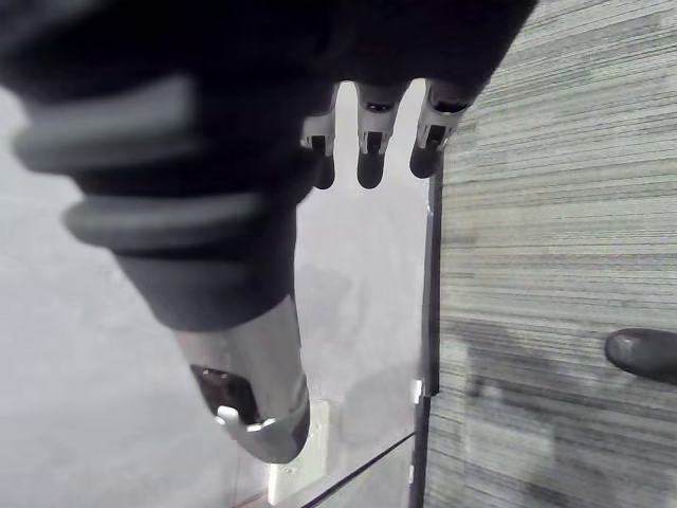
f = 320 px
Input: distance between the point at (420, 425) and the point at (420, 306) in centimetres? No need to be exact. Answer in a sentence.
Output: It comes to 22 cm.
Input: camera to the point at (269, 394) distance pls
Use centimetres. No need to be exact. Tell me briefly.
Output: 8 cm.
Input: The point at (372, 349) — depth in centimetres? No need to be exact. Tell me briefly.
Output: Estimated at 48 cm.
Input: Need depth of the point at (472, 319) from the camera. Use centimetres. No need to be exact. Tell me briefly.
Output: Depth: 60 cm.
